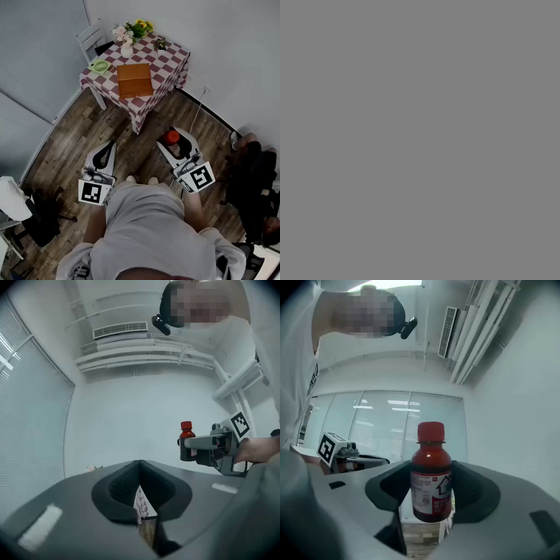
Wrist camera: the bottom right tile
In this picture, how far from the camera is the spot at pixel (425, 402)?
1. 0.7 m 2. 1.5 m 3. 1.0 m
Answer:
2
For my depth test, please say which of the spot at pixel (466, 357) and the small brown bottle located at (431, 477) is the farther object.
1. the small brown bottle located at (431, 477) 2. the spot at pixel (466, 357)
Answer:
2
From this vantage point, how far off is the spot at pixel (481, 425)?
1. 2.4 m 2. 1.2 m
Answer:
2
